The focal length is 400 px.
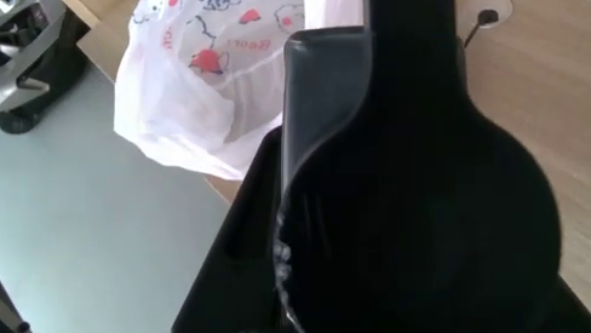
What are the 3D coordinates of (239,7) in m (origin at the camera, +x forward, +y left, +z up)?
(0.534, 0.075, 0.214)

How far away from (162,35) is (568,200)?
479 millimetres

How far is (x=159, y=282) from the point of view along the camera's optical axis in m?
1.286

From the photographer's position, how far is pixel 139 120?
47.0 cm

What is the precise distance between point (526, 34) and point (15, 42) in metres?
1.997

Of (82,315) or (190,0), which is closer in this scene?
(190,0)

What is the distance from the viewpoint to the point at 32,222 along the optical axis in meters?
1.571

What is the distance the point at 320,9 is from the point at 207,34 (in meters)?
0.205

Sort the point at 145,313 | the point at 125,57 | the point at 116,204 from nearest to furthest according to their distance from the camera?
1. the point at 125,57
2. the point at 145,313
3. the point at 116,204

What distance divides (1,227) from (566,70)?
1.897 meters

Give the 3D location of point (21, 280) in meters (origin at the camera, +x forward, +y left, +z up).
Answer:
(1.458, 0.967, -0.402)

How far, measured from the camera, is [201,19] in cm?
52.8

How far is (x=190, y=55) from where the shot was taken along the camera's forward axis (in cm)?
55.8

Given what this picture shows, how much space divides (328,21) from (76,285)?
1.348 m

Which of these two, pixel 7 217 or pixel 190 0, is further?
pixel 7 217

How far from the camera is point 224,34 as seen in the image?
563 millimetres

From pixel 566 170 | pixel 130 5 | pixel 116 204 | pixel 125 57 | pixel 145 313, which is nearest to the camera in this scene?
pixel 566 170

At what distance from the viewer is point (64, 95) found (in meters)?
1.849

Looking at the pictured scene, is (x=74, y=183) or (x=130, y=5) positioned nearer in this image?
(x=130, y=5)

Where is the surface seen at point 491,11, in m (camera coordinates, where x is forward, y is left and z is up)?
(0.483, -0.247, 0.196)

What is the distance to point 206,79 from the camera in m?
0.578

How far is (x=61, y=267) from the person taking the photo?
143.1cm

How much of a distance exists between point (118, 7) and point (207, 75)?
1.154ft
